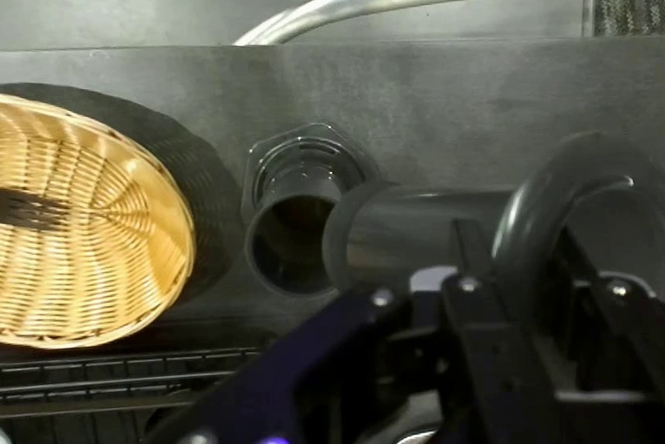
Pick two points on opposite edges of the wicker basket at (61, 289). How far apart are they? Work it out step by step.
True size ~ 15.6 cm
Edge pixels: (37, 103), (37, 347)
Apparent size = 347 - 103 = 244 px
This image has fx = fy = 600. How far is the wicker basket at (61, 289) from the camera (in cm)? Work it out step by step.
Distance from the camera = focal length * true size / apparent size = 600 * 15.6 / 244 = 38.4 cm
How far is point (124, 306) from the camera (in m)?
0.407
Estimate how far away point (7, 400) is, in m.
0.397
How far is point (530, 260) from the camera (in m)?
0.153
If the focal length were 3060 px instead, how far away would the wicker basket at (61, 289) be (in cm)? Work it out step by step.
Distance from the camera = focal length * true size / apparent size = 3060 * 15.6 / 244 = 195.6 cm
